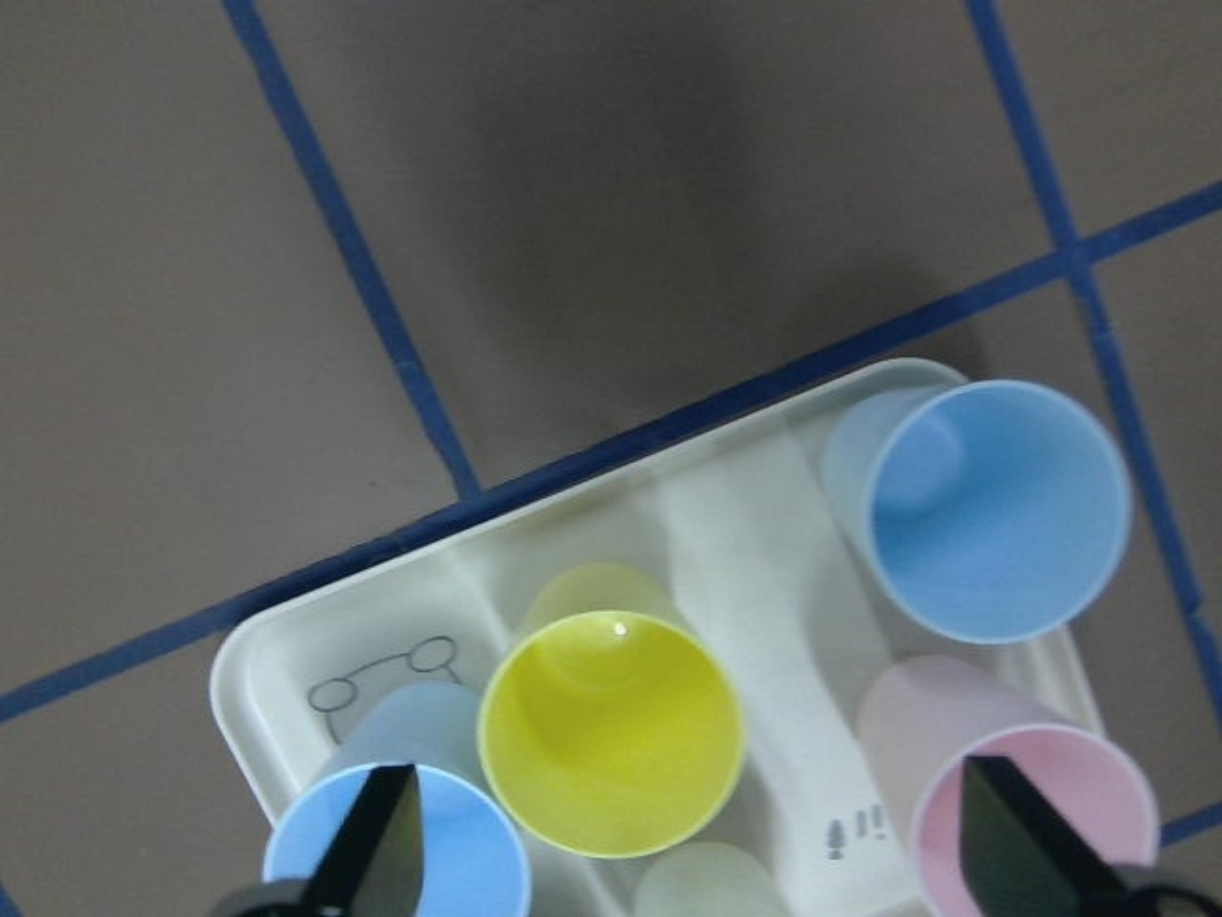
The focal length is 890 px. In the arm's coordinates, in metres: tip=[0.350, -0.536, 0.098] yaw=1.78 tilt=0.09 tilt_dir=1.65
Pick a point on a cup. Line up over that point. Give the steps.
Cup: pixel (982, 497)
Where the gripper would land: (625, 599)
Gap right in the image ≈ 0.116 m
Gap up in the image ≈ 0.028 m
Image right, in the arm's axes = (cos(yaw), sin(yaw)) = (cos(1.78), sin(1.78)) = (-0.208, 0.978)
Image up, in the arm's axes = (-sin(yaw), cos(yaw)) = (-0.978, -0.208)
Move = gap right · image right + gap up · image up = 0.116 · (-0.208, 0.978) + 0.028 · (-0.978, -0.208) = (-0.052, 0.108) m
Goal = tip + move = (0.350, -0.536) + (-0.052, 0.108) = (0.298, -0.428) m
Distance to move = √((-0.052)² + 0.108²) = 0.120 m
Lined up already (within 0.02 m)? 0.120 ≥ 0.02, so no
